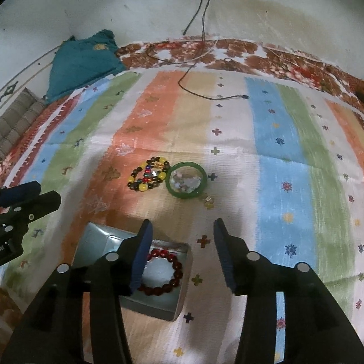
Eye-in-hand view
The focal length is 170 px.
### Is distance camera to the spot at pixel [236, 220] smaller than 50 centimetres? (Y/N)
Y

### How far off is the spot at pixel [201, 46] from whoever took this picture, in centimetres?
63.9

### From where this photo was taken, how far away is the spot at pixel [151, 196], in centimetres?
28.3

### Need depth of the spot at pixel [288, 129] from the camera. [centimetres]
34.0

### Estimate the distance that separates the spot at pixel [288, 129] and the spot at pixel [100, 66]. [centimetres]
77.2

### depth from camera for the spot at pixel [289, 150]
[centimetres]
30.5

